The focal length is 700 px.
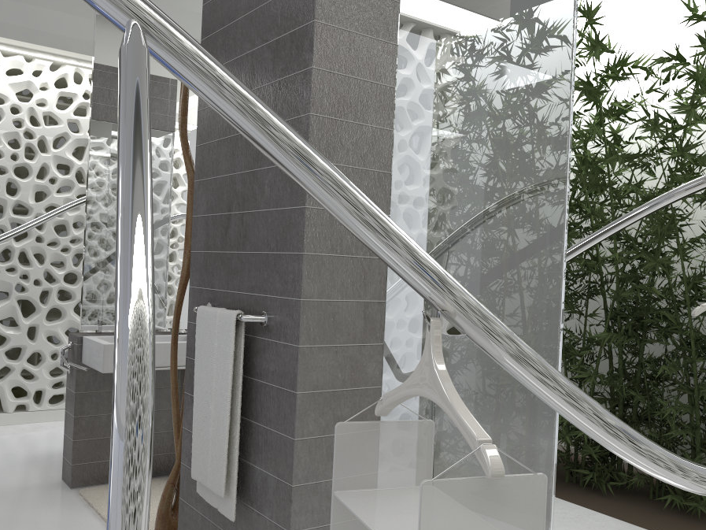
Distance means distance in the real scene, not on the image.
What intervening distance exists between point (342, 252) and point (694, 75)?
141 inches

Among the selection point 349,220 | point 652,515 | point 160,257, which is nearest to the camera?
point 349,220

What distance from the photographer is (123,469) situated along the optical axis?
2.13ft

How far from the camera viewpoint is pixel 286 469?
2.02m

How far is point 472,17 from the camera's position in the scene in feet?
7.80

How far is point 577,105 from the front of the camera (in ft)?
20.3

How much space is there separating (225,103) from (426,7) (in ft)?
4.74

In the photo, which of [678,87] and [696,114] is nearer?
[696,114]

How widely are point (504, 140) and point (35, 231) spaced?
4.71 meters

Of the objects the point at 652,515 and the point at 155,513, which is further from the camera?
the point at 652,515

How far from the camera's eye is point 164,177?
4245mm

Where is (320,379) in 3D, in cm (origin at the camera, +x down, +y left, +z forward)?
(34, 9, 204)

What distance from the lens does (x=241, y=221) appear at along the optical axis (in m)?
2.31

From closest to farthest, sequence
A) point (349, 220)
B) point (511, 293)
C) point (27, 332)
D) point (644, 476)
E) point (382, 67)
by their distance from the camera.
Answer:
1. point (349, 220)
2. point (382, 67)
3. point (511, 293)
4. point (644, 476)
5. point (27, 332)

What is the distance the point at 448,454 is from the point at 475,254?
2.23 feet

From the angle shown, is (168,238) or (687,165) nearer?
(168,238)

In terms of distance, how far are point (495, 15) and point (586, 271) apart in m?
3.11

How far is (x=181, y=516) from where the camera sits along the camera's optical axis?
260 centimetres

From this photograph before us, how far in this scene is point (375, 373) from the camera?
2159 mm

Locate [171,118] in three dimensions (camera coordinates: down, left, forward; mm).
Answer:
(-897, 1114, 4258)

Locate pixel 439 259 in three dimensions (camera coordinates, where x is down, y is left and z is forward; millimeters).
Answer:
(-18, -285, 2310)

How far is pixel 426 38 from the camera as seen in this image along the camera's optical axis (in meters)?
2.26

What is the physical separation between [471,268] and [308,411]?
30.7 inches
